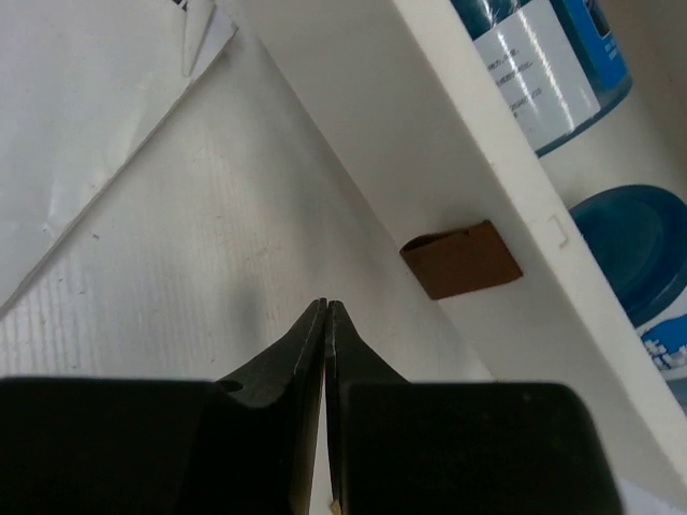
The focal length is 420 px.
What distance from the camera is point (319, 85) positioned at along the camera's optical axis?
14.0cm

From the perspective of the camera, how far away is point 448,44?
0.315 feet

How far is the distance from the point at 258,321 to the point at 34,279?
0.103 metres

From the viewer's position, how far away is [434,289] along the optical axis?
0.142m

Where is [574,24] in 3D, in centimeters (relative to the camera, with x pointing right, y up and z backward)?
(6.2, 6.5, -11.2)

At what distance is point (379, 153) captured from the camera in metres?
0.138

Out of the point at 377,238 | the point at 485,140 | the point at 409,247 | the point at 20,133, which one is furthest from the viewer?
the point at 377,238

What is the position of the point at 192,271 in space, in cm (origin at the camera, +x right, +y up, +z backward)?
(-7.7, -0.4, -21.3)

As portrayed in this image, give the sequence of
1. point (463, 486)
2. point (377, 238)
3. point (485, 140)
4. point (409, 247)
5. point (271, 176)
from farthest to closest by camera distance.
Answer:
1. point (377, 238)
2. point (271, 176)
3. point (409, 247)
4. point (485, 140)
5. point (463, 486)

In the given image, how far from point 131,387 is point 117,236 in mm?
192

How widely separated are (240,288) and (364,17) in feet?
0.496

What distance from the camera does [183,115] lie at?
211 mm

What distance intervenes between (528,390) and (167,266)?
203 mm

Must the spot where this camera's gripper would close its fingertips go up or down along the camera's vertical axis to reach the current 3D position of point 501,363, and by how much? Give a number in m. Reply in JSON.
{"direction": "down", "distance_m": 0.024}

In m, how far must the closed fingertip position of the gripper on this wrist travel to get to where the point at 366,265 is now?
0.103

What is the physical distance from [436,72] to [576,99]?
1.79 inches

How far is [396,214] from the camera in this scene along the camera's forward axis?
0.153 metres

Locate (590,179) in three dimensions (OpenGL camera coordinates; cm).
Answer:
(12.1, 4.1, -20.4)

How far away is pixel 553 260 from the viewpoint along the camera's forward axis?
110 mm

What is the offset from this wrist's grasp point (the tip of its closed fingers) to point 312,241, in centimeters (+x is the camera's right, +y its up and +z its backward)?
(-1.1, 2.9, -8.8)

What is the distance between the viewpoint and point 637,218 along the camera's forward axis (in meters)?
0.152

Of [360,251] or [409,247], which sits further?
[360,251]

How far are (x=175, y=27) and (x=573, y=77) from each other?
0.168 m

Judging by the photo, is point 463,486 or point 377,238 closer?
point 463,486

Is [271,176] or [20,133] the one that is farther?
[271,176]

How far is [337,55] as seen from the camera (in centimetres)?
12.3

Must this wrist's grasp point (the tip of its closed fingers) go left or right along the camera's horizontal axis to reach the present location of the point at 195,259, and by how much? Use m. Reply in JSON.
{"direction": "left", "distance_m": 0.069}
